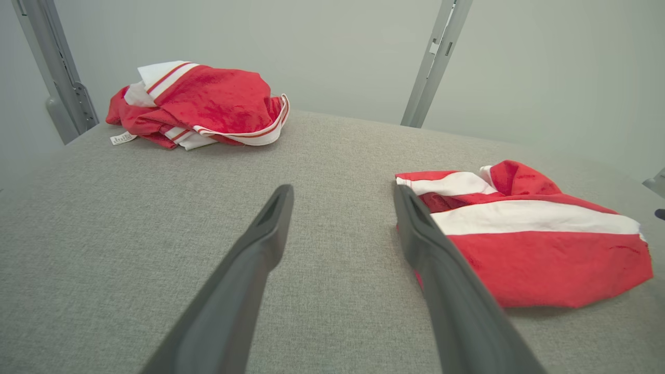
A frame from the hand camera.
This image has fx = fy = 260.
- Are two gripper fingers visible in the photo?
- Yes, two gripper fingers are visible in the photo.
- Next, the distance between point (174, 304) and point (328, 69). Answer in centimetres. Tell me briefly.
- They're about 66.7 cm apart.
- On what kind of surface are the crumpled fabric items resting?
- The fabric items are resting on a flat grey surface with a speckled texture.
- How far are the small white sewn-in label at pixel (123, 138) and point (490, 163) from each other (centimetres)? Tell me briefly.
- They're about 53.5 cm apart.
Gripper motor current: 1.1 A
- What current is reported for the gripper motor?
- The reported gripper motor current is 1.1 A.
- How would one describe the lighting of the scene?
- The scene is brightly and fairly evenly lit, with only soft shadows.
